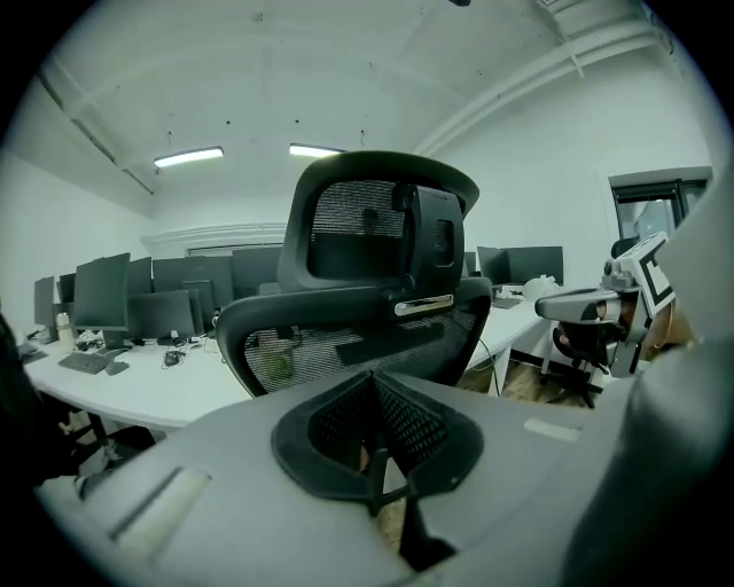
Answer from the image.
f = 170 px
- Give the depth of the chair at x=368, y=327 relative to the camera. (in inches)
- 9.4 in
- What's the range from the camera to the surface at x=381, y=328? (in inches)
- 9.8 in
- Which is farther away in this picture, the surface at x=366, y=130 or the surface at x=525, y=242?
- the surface at x=366, y=130
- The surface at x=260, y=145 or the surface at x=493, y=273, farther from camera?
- the surface at x=260, y=145
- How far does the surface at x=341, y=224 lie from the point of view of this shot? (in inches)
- 8.2 in
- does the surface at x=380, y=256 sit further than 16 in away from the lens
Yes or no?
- no
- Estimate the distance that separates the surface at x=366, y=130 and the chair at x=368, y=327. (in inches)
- 122.5 in
